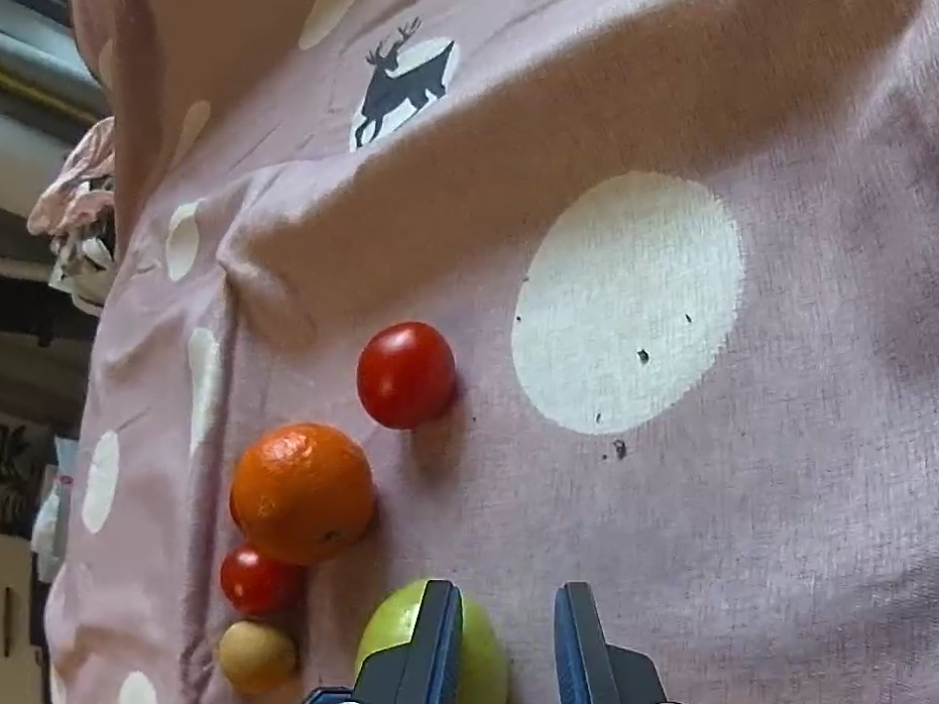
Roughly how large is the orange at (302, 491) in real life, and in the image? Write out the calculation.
Actual span ~ 3.9 cm
Edge pixels: (272, 431), (334, 555)
Apparent span = sqrt((334 - 272)**2 + (555 - 431)**2) = 139 px
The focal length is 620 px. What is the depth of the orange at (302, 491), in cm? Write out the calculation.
Depth = focal length * actual span / apparent span = 620 * 3.9 / 139 = 17.4 cm
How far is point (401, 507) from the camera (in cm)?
17.9
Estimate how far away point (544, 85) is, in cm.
14.9
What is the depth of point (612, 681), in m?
0.088
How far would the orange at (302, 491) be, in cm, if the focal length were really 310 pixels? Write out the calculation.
Depth = focal length * actual span / apparent span = 310 * 3.9 / 139 = 8.7 cm
